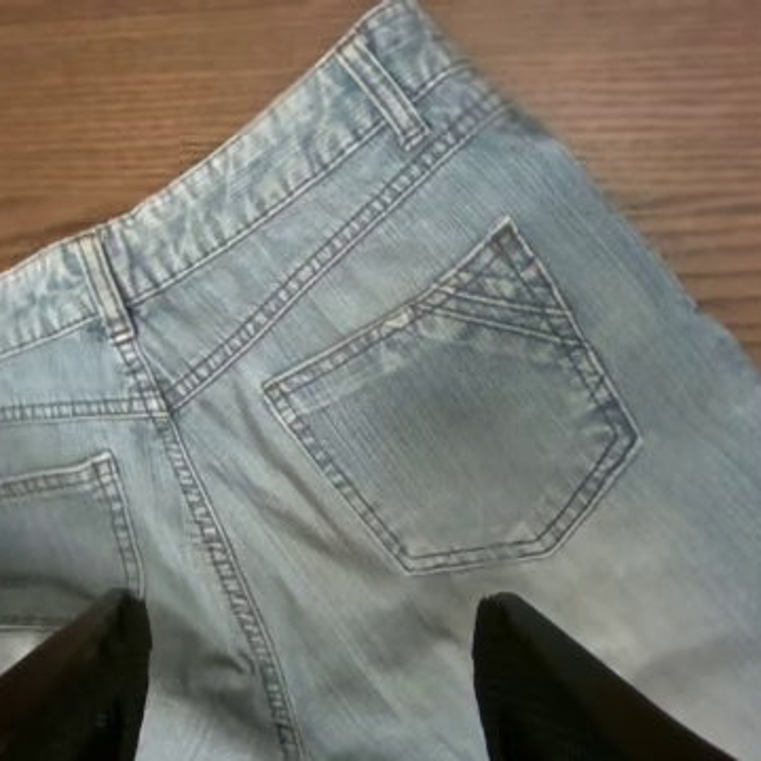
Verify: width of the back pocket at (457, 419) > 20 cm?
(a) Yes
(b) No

b

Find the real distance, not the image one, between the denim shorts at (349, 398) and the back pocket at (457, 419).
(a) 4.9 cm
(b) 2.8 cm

a

